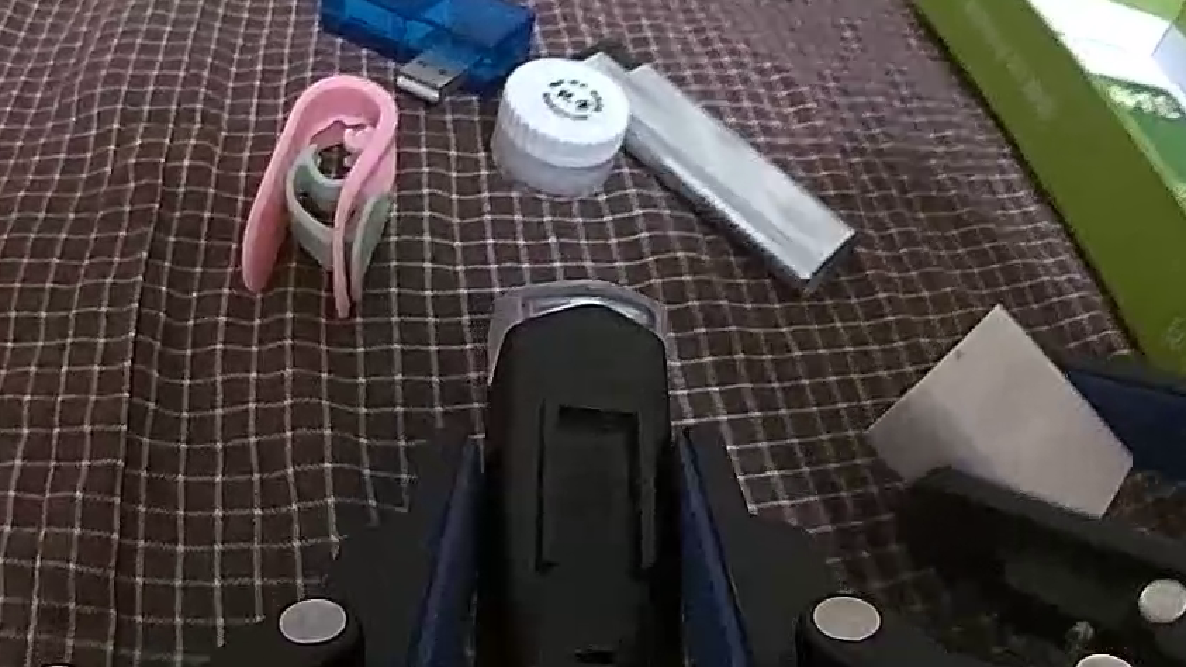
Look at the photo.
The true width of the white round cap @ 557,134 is 1.0 inches.
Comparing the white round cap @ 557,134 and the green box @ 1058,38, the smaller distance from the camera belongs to the white round cap.
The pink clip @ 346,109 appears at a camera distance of 6.7 inches.
